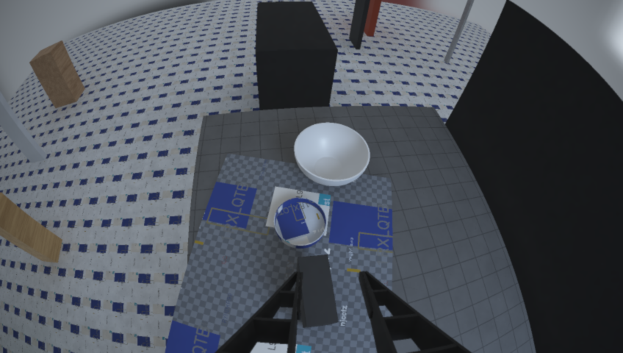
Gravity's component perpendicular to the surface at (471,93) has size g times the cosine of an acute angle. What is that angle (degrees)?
90 deg
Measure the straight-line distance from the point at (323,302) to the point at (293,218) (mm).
178 millimetres
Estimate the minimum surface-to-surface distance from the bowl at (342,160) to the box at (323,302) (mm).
132 millimetres
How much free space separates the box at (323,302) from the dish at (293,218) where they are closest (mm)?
38 millimetres
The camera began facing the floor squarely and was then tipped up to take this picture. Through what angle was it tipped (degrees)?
35 deg
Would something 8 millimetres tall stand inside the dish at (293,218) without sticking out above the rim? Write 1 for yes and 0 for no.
1
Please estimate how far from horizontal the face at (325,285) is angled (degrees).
0 deg
